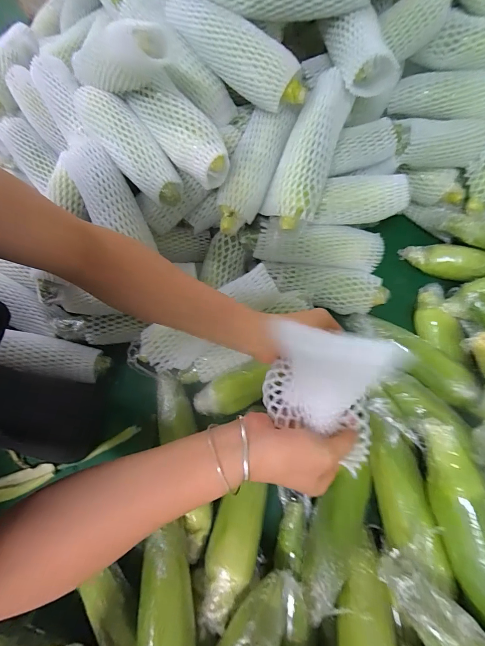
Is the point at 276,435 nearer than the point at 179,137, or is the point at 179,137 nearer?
the point at 276,435

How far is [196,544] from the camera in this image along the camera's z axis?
0.39m

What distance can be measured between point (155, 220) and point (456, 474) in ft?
1.61

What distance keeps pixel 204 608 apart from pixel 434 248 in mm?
625

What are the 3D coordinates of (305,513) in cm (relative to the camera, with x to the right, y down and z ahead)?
(7.5, 23.5, 40.4)

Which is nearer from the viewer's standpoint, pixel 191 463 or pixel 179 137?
pixel 191 463

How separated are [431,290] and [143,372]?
494 mm

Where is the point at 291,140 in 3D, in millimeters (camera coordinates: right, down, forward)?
(65, -255, 429)

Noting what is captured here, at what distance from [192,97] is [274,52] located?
0.426 feet

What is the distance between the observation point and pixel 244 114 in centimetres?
49.4

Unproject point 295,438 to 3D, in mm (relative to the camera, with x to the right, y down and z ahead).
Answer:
(44, 100, 283)

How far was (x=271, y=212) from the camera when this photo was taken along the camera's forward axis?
0.44 m

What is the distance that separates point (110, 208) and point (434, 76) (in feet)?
1.82

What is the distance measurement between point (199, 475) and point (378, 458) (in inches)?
10.24

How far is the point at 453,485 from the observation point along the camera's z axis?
348mm

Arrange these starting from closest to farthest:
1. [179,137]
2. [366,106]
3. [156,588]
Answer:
[156,588] < [179,137] < [366,106]

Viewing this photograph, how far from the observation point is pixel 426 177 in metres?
0.55

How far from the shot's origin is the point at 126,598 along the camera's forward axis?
0.37m

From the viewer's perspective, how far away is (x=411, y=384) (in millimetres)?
431

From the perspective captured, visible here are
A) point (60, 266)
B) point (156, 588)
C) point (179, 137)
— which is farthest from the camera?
point (179, 137)

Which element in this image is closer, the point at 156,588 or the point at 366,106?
the point at 156,588

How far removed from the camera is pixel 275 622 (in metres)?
0.33

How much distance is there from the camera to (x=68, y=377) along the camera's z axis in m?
0.49
